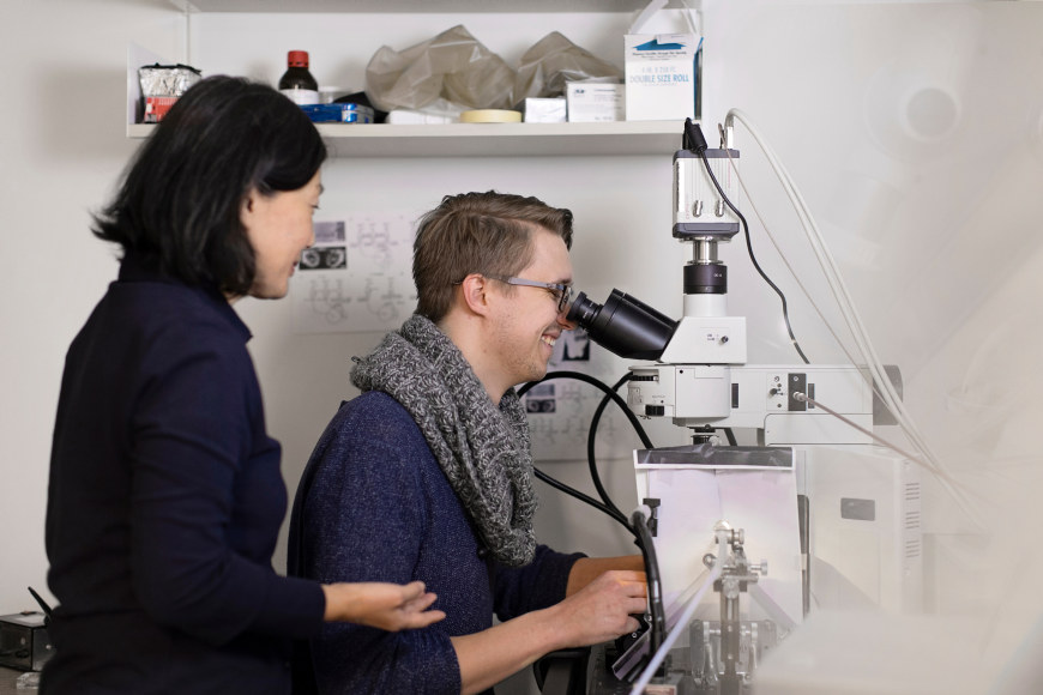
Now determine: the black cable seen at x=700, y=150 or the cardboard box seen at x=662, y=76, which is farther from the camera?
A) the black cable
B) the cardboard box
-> B
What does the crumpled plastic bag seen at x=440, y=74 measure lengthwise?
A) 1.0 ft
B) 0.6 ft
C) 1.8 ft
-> A
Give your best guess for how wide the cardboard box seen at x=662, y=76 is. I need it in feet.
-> 0.5 ft.
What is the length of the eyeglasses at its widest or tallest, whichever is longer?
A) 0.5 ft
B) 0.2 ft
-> A
